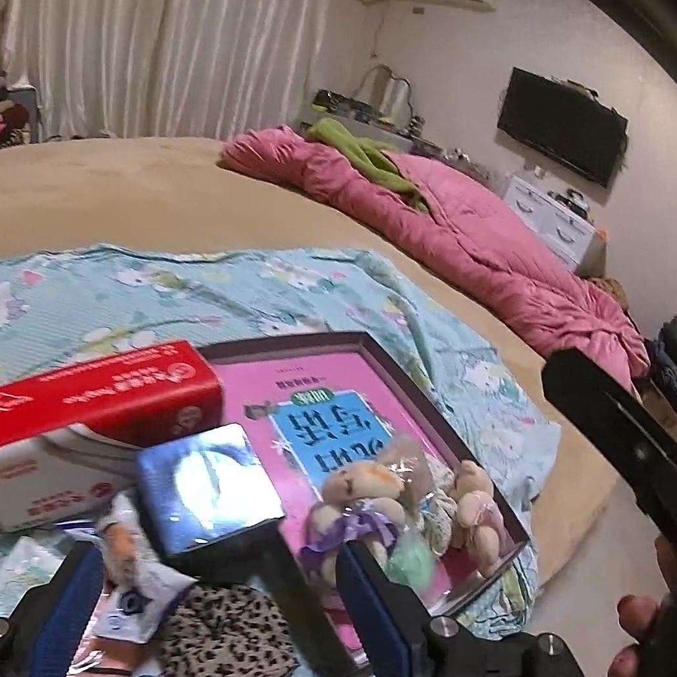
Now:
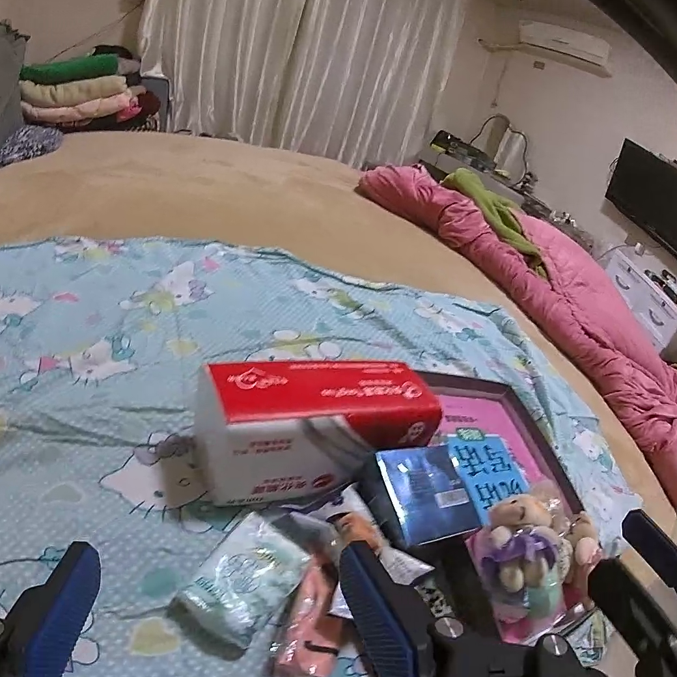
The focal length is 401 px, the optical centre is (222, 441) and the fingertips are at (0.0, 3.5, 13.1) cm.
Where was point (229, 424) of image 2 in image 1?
out of view
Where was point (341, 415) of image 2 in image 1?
[82, 422]
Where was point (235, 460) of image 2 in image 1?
out of view
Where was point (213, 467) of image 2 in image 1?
out of view
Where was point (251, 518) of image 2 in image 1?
[22, 543]
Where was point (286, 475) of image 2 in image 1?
[54, 492]
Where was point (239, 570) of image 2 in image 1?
[10, 597]
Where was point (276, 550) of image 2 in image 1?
[44, 573]
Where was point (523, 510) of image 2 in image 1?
[350, 483]
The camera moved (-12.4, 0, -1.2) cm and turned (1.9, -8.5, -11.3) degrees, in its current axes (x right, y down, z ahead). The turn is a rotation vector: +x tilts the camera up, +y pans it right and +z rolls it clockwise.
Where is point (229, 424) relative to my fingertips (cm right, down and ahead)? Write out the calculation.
Match in image 1: out of view, so can't triangulate
Estimated depth ≈ 23.6 cm
Right of the camera = (x − centre x) × depth / focal length = (229 − 222) × 23.6 / 401 = 0.4 cm
Down from the camera = (y − centre y) × depth / focal length = (424 − 441) × 23.6 / 401 = -1.0 cm
Offset = (right, down, depth) − fingertips = (0.4, -1.0, 23.6) − (0.0, 3.5, 13.1) = (0.4, -4.5, 10.5) cm
Between the fingers? no
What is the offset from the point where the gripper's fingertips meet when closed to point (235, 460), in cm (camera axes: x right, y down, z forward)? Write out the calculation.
Match in image 1: out of view, so can't triangulate
Estimated depth ≈ 25.2 cm
Right of the camera = (x − centre x) × depth / focal length = (235 − 222) × 25.2 / 401 = 0.8 cm
Down from the camera = (y − centre y) × depth / focal length = (460 − 441) × 25.2 / 401 = 1.2 cm
Offset = (right, down, depth) − fingertips = (0.8, 1.2, 25.2) − (0.0, 3.5, 13.1) = (0.8, -2.3, 12.1) cm
Between the fingers? no
